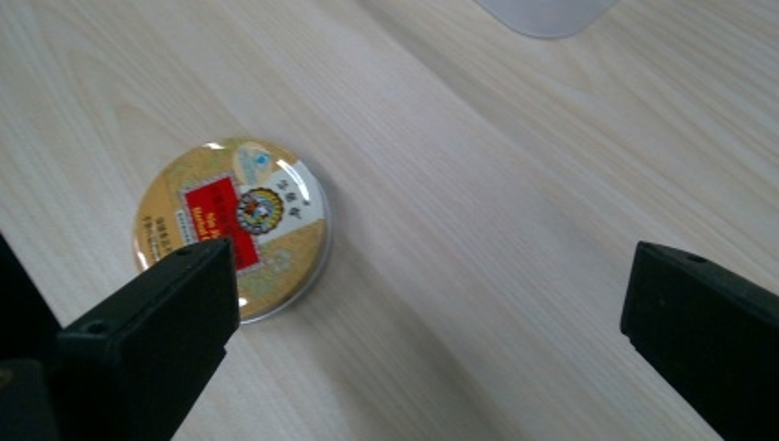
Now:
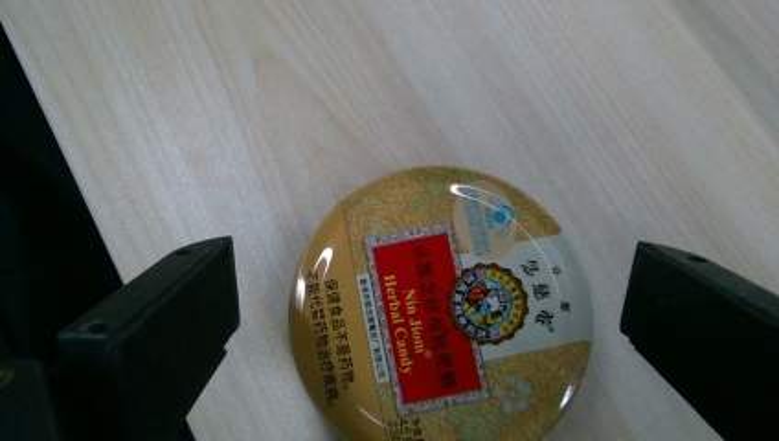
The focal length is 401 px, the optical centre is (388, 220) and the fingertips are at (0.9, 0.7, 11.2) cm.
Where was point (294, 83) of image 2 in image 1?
[145, 120]
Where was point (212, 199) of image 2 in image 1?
[91, 203]
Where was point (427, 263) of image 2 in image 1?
[219, 195]
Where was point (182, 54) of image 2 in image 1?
[63, 115]
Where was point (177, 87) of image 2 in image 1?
[61, 137]
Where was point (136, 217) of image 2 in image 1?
[36, 227]
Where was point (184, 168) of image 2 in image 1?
[69, 187]
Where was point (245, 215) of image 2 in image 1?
[115, 207]
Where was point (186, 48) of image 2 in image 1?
[66, 111]
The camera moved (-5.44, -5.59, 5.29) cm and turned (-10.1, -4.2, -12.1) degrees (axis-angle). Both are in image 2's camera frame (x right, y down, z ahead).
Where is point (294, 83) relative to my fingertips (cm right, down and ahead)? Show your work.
Match in image 1: (145, 120)
Lens distortion: small
Corrected for the turn = (145, 120) rotated by (10.1, 4.2, 12.1) degrees = (202, -2)
Shift in x = 202 − 294 = -92 px
Pixels from centre = 202 − 388 = -186 px
Depth = (focal length × move right − pixels from centre × move ahead) / shift = (401 × (-5.44) − (-186) × 5.29) / (-92) = (-2181.44 − (-983.94)) / (-92) = -1197.5 / (-92) = 13.0 cm
Right of the camera = (x − centre x) × depth / focal length = (294 − 388) × 13.0 / 401 = -3.0 cm
Down from the camera = (y − centre y) × depth / focal length = (83 − 220) × 13.0 / 401 = -4.4 cm
Offset = (right, down, depth) − fingertips = (-3.0, -4.4, 13.0) − (0.9, 0.7, 11.2) = (-3.9, -5.1, 1.8) cm
Between the fingers? no
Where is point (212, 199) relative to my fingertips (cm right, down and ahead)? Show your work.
Match in image 1: (91, 203)
Lens distortion: small
Corrected for the turn = (91, 203) rotated by (10.1, 4.2, 12.1) degrees = (142, 75)
Shift in y = 75 − 199 = -124 px
Pixels from centre = 75 − 220 = -145 px
Depth = (focal length × move down − pixels from centre × move ahead) / shift = (401 × (-5.59) − (-145) × 5.29) / (-124) = (-2241.59 − (-767.05)) / (-124) = -1474.54 / (-124) = 11.9 cm
Right of the camera = (x − centre x) × depth / focal length = (212 − 388) × 11.9 / 401 = -5.2 cm
Down from the camera = (y − centre y) × depth / focal length = (199 − 220) × 11.9 / 401 = -0.6 cm
Offset = (right, down, depth) − fingertips = (-5.2, -0.6, 11.9) − (0.9, 0.7, 11.2) = (-6.1, -1.3, 0.7) cm
Between the fingers? no
